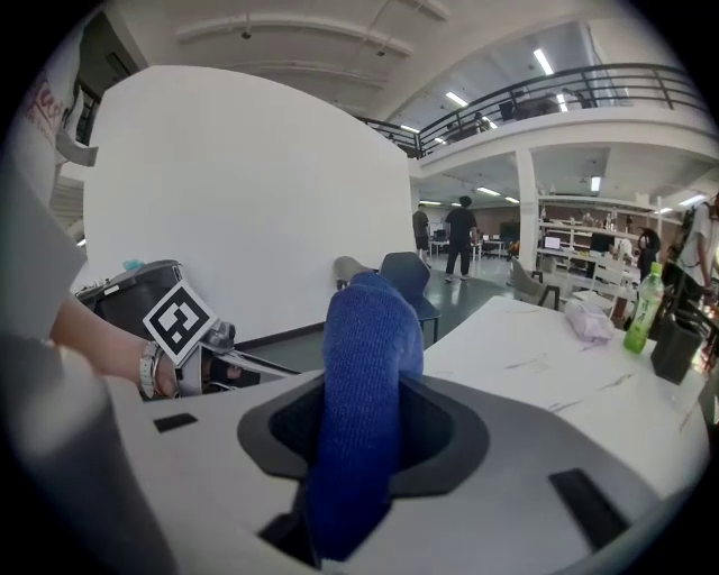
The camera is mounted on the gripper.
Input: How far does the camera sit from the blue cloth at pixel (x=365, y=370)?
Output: 7.5 cm.
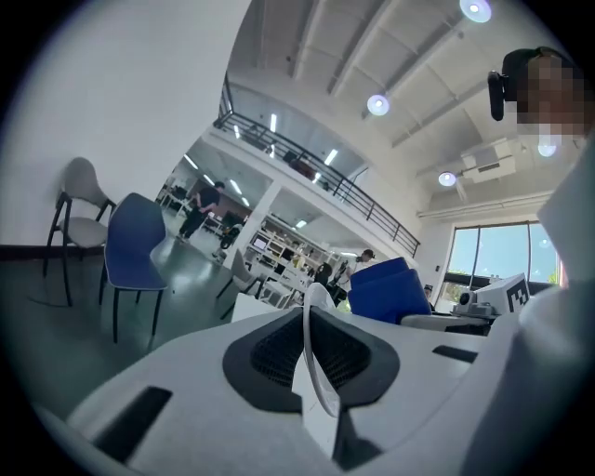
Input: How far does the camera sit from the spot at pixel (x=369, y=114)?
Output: 360.3 cm.
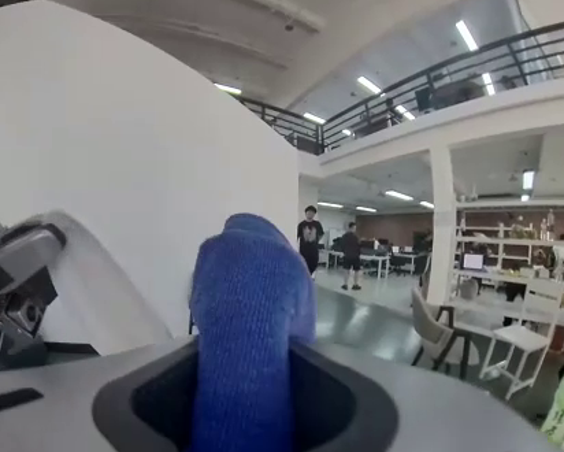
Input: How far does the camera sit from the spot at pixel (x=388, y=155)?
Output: 316.3 cm.
